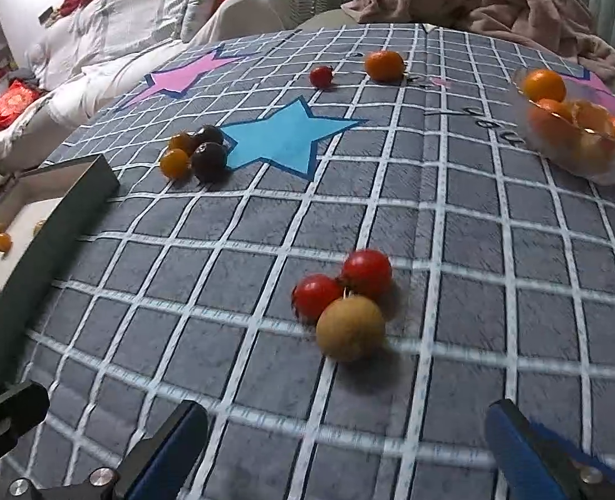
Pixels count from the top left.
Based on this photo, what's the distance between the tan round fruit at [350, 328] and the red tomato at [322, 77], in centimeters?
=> 27.2 cm
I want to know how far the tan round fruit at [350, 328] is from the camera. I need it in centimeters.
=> 12.0 cm
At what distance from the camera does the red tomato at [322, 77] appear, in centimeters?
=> 30.6 cm
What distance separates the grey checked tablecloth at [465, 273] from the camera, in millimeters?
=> 151 mm
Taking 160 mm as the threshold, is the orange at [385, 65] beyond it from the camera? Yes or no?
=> yes
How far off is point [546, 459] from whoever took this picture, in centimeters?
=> 5.7 cm
